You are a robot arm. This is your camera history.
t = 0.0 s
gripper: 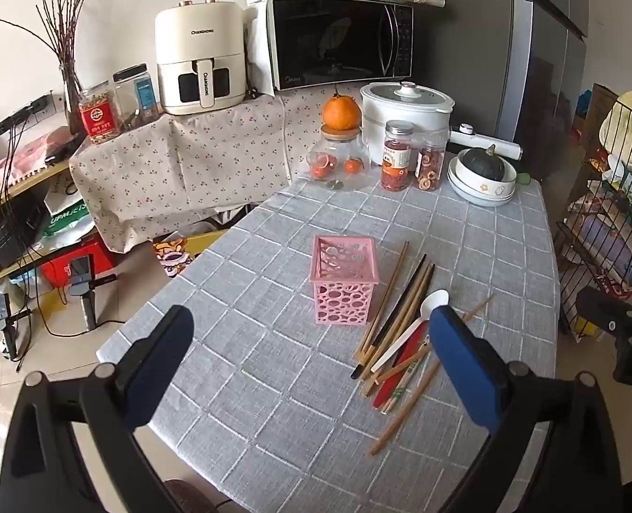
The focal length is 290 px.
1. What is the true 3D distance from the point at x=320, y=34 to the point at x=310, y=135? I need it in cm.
29.7 cm
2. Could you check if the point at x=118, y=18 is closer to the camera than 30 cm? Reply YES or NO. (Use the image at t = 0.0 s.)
NO
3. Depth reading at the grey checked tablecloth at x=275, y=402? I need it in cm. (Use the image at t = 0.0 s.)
31.0 cm
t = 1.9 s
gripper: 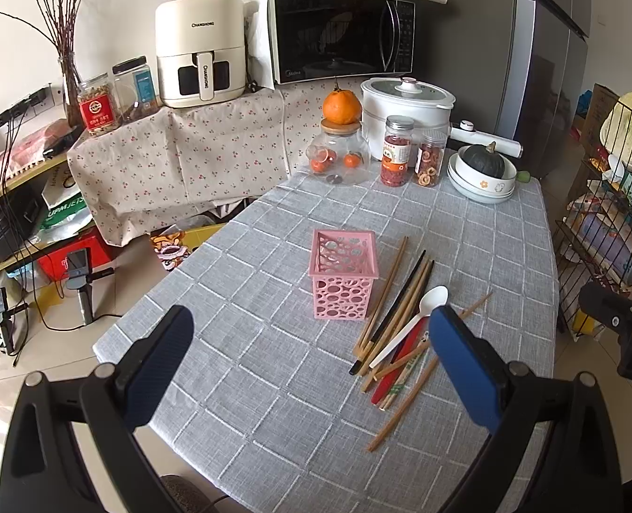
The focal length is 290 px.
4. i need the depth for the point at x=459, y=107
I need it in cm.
80.4 cm
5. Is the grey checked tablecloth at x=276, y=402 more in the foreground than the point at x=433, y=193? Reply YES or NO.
YES
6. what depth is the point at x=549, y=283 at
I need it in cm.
39.9 cm
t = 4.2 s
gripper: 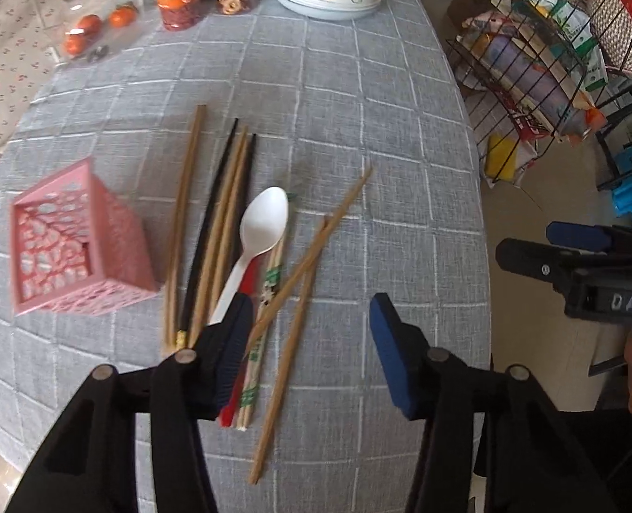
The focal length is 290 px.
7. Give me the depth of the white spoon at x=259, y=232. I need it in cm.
22.2 cm
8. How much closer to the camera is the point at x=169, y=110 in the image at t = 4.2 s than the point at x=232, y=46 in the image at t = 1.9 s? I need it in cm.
30.2 cm
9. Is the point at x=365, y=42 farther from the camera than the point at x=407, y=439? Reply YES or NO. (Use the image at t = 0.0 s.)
YES
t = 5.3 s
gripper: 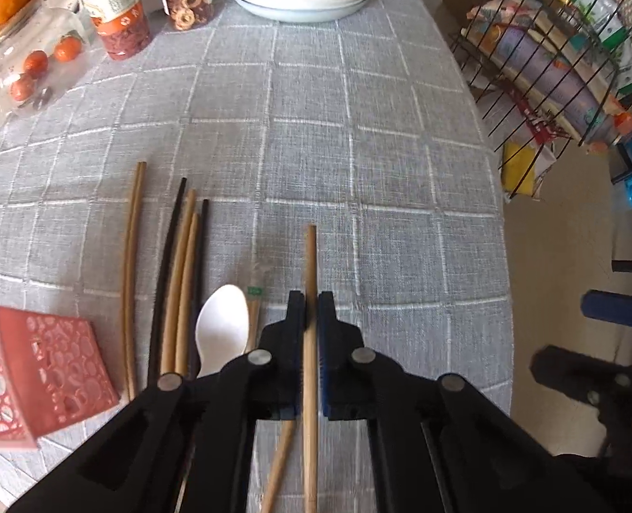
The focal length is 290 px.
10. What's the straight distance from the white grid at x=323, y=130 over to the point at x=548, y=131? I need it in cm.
50.2 cm
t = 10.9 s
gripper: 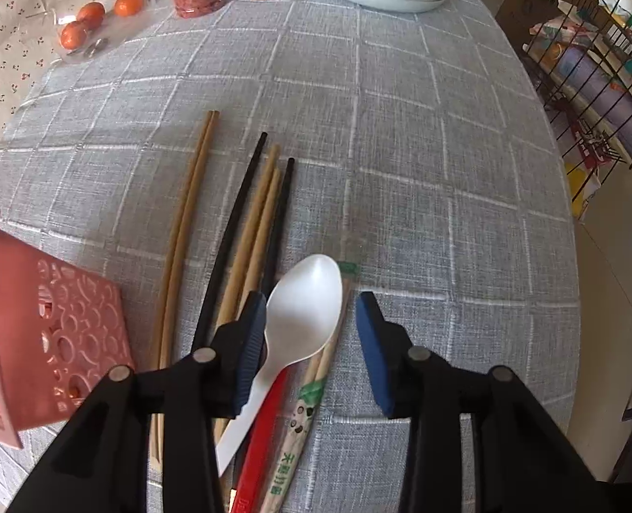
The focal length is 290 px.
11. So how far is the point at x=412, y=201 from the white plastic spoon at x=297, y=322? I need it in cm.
10.0 cm
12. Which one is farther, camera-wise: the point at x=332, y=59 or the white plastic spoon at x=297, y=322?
The point at x=332, y=59
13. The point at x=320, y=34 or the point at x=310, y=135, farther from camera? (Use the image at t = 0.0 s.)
The point at x=310, y=135
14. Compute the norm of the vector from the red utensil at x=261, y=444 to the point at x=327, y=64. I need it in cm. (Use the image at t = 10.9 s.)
26.0 cm
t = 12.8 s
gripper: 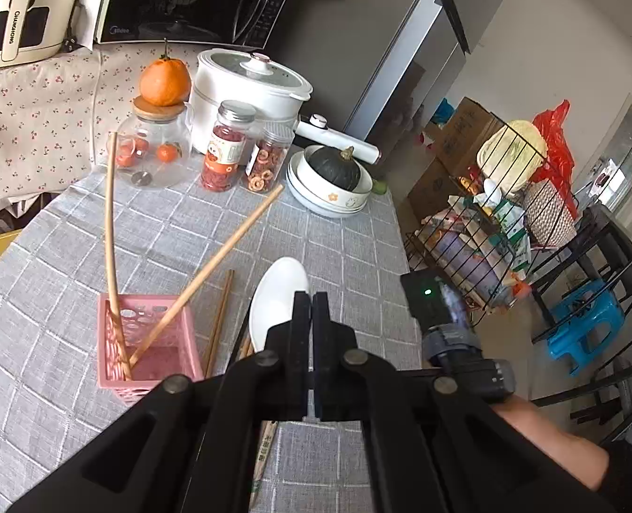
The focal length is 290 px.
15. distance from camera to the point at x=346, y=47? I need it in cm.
65.4 cm
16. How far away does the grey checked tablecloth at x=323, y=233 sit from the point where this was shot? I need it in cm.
50.7 cm
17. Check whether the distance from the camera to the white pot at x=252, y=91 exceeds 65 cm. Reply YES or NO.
NO
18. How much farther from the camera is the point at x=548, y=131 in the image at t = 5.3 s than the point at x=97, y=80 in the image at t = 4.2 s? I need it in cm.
16.0 cm
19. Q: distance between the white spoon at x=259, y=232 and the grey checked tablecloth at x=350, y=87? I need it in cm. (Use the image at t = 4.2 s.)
19.8 cm
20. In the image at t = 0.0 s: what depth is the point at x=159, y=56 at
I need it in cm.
50.1 cm
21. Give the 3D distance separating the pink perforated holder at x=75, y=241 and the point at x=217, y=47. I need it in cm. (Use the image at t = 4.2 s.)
26.8 cm
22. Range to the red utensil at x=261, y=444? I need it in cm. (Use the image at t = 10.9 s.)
12.2 cm
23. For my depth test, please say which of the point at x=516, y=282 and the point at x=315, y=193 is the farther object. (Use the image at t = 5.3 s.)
The point at x=516, y=282
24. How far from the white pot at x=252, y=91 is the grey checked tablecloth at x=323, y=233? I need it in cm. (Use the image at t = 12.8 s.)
27.0 cm
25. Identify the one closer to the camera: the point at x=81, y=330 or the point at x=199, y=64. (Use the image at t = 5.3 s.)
The point at x=81, y=330
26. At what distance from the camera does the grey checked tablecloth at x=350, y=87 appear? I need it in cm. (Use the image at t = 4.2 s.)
28.1 cm
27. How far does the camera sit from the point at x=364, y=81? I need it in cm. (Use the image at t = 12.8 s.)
68.2 cm
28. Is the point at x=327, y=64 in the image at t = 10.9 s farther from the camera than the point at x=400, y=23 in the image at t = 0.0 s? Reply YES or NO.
NO
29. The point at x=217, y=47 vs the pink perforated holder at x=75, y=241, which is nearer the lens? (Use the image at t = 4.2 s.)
The pink perforated holder at x=75, y=241
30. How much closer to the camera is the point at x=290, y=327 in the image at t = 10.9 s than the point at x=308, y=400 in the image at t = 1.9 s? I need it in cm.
17.2 cm
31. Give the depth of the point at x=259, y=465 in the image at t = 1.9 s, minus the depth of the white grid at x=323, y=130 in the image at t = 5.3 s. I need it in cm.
3.4 cm
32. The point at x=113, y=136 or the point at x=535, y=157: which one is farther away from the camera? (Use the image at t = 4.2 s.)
The point at x=535, y=157
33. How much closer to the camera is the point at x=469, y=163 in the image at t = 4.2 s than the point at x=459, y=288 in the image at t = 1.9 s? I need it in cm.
12.0 cm
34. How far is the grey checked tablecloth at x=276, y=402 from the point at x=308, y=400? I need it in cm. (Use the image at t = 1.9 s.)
3.7 cm
